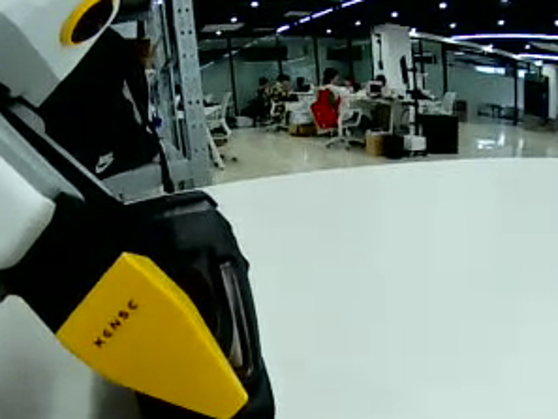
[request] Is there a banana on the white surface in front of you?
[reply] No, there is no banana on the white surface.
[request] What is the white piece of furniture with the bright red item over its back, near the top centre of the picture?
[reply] An office chair
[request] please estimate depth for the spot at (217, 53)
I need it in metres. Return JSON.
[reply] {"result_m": 6.07}
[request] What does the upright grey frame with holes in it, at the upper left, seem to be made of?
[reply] Metal
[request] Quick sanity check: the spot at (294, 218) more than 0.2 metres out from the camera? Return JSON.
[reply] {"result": true}
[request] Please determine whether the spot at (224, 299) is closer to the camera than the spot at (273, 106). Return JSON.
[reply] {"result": true}
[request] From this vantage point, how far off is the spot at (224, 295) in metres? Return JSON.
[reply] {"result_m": 0.11}
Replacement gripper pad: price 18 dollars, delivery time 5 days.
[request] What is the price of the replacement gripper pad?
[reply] The replacement gripper pad costs 18 dollars.
